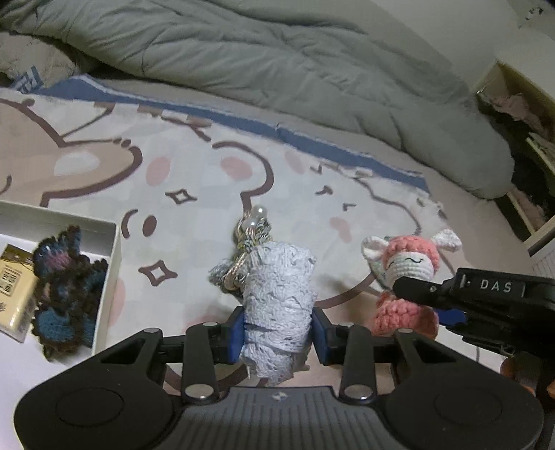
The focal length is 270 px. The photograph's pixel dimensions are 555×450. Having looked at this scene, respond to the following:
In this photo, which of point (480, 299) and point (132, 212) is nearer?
point (480, 299)

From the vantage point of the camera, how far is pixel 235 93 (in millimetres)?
528

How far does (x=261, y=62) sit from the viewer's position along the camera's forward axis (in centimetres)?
51.5

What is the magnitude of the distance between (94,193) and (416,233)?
1.665 feet

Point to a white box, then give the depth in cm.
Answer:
(113, 260), 18.2 cm

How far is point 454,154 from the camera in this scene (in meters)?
0.756

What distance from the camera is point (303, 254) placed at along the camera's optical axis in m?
0.151

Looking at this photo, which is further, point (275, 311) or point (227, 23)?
point (227, 23)

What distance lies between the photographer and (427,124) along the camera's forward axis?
0.710m

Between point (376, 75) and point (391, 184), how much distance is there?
15.38 inches

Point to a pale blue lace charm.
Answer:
(277,296)

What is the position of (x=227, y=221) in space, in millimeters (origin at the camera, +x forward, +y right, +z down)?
(301, -57, -5)

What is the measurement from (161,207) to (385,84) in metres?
0.698

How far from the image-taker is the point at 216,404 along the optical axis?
0.053m

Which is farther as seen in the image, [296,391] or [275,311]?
[275,311]

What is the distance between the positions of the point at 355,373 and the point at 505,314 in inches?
5.15

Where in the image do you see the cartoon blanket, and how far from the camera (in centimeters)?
(193, 160), 33.5 centimeters

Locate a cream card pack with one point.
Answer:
[12, 294]

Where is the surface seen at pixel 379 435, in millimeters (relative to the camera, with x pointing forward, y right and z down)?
(41, 22, 44)

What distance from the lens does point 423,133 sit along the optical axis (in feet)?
2.278

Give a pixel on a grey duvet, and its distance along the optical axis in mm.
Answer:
(264, 55), 523 mm

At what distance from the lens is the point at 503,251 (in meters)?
0.670
